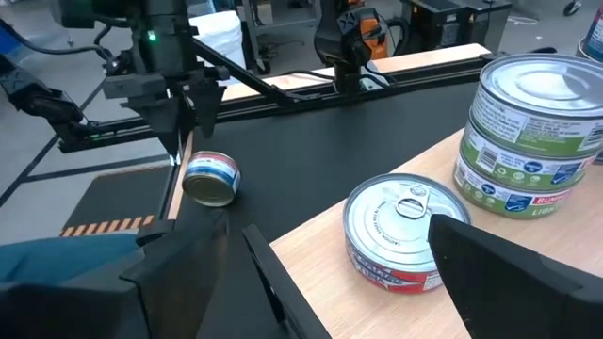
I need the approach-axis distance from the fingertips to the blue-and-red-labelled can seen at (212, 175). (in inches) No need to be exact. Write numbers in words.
twelve inches
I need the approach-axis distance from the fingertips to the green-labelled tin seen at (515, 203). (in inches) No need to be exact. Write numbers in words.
four inches
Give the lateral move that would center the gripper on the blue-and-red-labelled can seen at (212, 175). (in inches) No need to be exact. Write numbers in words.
six inches left
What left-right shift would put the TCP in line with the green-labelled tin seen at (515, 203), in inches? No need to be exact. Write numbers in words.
six inches right
